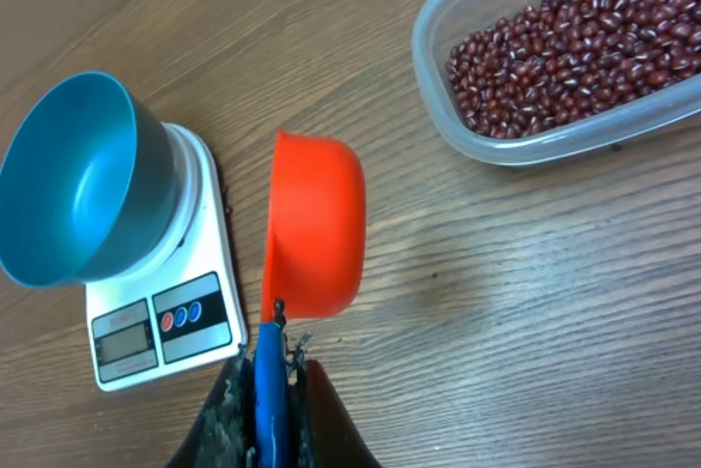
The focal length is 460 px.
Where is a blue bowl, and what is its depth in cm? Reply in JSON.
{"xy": [85, 196], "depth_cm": 41.2}
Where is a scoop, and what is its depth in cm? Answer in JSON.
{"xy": [325, 230], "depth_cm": 13.6}
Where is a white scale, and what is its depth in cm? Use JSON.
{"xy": [166, 324], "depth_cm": 35.9}
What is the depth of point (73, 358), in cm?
43.0
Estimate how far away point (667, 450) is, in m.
0.21
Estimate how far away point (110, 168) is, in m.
0.41
